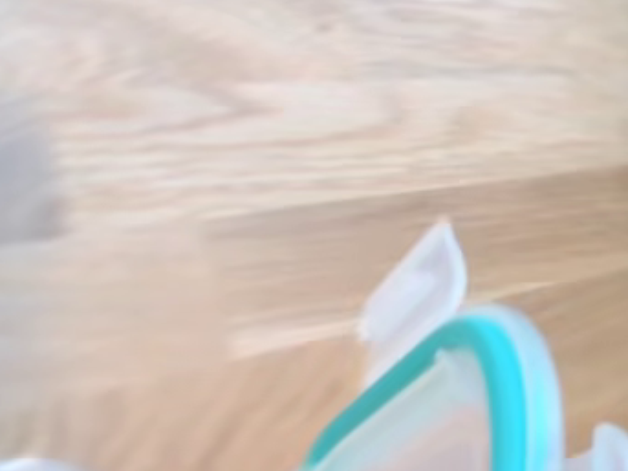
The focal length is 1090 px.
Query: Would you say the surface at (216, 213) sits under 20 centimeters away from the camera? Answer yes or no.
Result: no
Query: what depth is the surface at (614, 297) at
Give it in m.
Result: about 0.529 meters
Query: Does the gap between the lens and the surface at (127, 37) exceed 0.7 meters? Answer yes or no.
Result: no
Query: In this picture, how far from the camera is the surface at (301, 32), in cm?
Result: about 46.1 centimeters
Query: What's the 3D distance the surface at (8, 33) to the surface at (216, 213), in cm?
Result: about 9.6 centimeters
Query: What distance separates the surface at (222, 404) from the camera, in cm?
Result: about 37.5 centimeters
